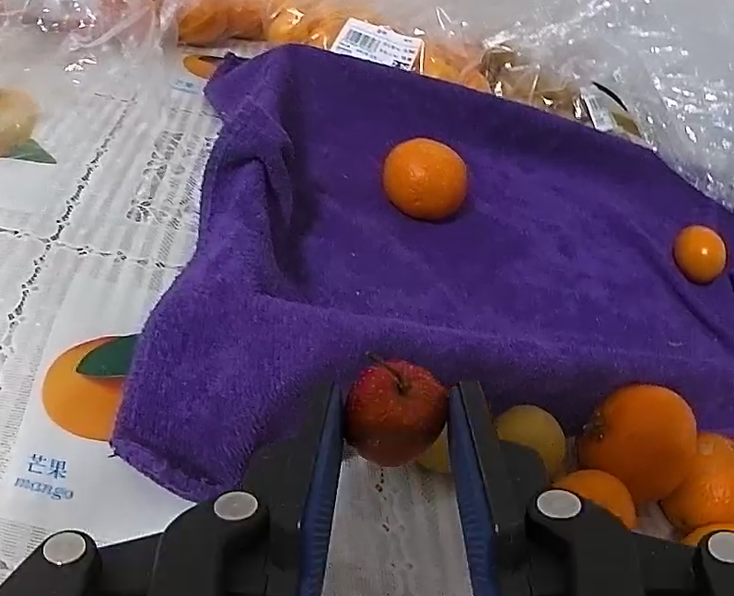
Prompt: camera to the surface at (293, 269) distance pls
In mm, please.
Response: Around 207mm

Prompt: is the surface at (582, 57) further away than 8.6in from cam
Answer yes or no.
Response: Yes

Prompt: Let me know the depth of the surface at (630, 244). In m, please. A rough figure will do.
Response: Around 0.31m

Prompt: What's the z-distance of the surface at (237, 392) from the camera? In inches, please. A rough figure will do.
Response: Around 6in

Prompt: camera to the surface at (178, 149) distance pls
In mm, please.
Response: Around 258mm

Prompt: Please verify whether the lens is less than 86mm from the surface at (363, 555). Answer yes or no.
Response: No

